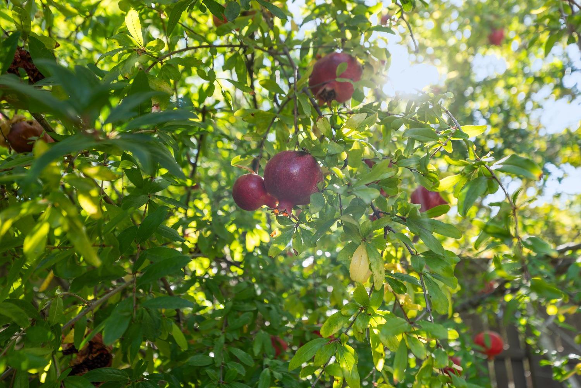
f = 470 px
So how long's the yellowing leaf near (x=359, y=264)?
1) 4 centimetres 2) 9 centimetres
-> 1
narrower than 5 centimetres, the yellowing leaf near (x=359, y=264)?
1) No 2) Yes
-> 2
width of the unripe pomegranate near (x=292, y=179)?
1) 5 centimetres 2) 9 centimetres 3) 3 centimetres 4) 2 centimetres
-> 2
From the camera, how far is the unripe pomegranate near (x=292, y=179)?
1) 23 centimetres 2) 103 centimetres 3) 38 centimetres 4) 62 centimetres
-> 4
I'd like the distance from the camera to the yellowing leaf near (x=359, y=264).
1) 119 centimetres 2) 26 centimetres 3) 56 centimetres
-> 3
